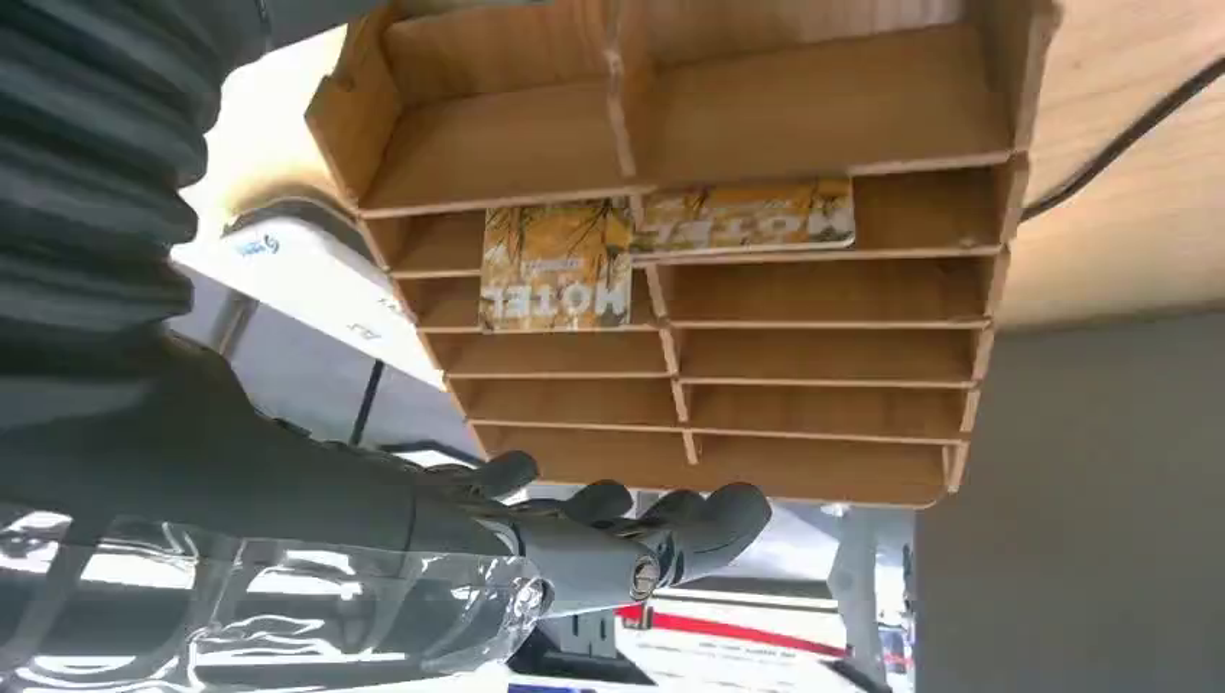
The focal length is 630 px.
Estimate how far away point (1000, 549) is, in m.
0.31
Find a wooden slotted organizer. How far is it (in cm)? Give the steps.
Pixel: (789, 371)
Edge pixels: (376, 253), (1007, 253)
Size in the image = 1007 - 376 = 631 px
True size ≈ 20.7 cm
Depth = focal length · true size / size in the image = 630 · 20.7 / 631 = 20.7 cm
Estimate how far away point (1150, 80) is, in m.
0.23
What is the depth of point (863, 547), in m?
3.36
